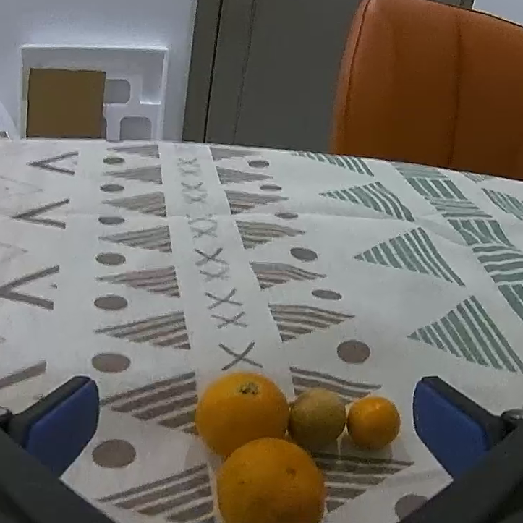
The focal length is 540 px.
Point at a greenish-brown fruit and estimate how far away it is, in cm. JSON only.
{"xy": [317, 418], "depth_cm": 22.9}
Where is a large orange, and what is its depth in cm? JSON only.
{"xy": [270, 485], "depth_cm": 18.2}
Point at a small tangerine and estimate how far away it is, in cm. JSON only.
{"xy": [374, 422], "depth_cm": 23.3}
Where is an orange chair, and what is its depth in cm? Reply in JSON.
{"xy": [461, 90], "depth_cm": 79.0}
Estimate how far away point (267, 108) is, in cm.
171.7
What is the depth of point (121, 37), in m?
1.528
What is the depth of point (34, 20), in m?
1.448
